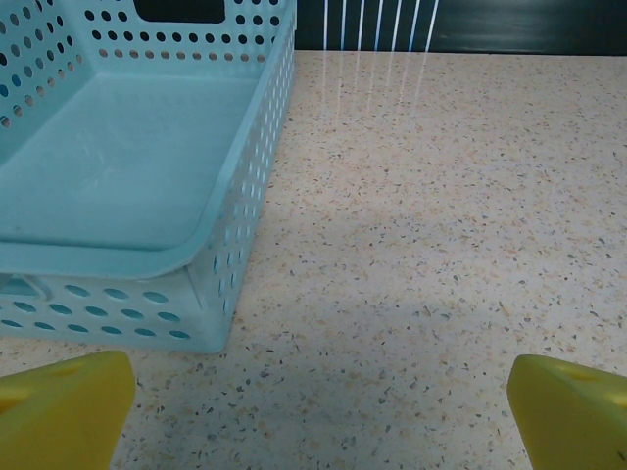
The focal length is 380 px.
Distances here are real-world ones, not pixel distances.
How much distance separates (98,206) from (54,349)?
0.098 meters

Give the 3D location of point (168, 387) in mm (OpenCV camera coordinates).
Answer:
(-64, 68, 168)

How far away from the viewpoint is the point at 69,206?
24.2cm

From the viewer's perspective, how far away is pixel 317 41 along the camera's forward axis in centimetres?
40.9

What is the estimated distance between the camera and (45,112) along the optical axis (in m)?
0.306

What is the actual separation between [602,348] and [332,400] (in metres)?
0.133

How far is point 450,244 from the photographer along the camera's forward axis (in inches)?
8.85

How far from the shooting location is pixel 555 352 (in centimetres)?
17.9

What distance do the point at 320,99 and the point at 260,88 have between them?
0.163 m

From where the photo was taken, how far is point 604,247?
224mm

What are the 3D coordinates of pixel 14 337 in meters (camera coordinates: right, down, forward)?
(-0.145, 0.050, 0.182)

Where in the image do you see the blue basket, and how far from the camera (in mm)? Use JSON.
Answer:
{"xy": [128, 176], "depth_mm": 262}

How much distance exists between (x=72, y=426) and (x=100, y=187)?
0.709 feet

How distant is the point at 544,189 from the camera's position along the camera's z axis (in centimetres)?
25.8

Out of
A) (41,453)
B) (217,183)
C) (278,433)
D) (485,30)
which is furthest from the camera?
(485,30)

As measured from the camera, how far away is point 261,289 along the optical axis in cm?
20.3

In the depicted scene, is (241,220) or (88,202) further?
(88,202)

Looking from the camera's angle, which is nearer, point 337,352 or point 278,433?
point 278,433
